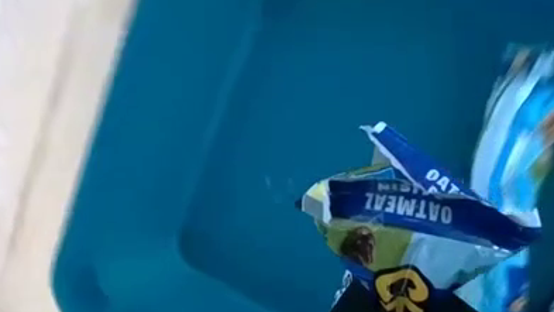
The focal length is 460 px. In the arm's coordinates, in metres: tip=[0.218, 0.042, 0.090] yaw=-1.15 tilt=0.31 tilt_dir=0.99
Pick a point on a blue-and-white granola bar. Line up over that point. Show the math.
Blue-and-white granola bar: at (417, 209)
Where the gripper would land: (403, 220)
Error right in the picture ≈ 0.008 m
Error up in the picture ≈ 0.018 m
Picture right, in the arm's axes = (cos(yaw), sin(yaw)) = (cos(-1.15), sin(-1.15)) = (0.408, -0.913)
Picture up, in the arm's axes = (-sin(yaw), cos(yaw)) = (0.913, 0.408)
Move = error right × picture right + error up × picture up = 0.008 × (0.408, -0.913) + 0.018 × (0.913, 0.408) = (0.020, 0.000) m
Goal = tip + move = (0.218, 0.042) + (0.020, 0.000) = (0.238, 0.042) m
Length of the move = √(0.020² + 0.000²) = 0.02000 m
Lined up to begin with (within 0.02 m)? 0.02000 ≥ 0.02, so no
